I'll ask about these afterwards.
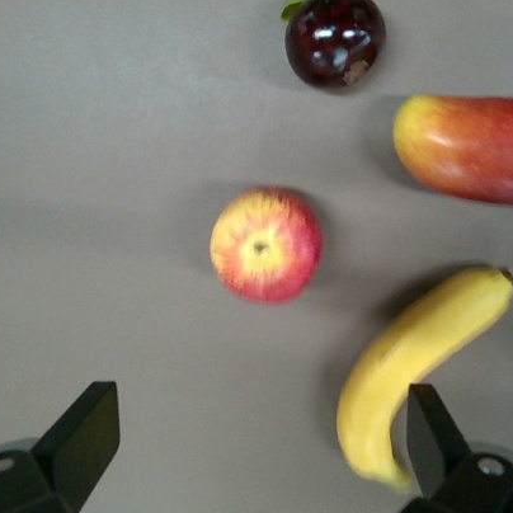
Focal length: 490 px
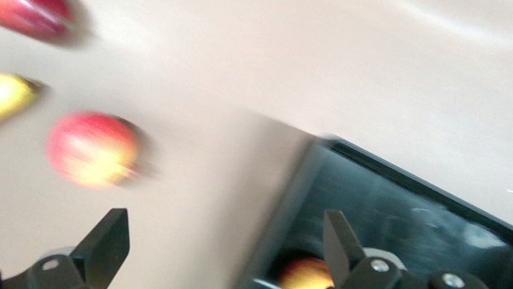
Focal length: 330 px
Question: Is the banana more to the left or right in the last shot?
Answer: Left.

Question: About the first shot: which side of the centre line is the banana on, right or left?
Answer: Right.

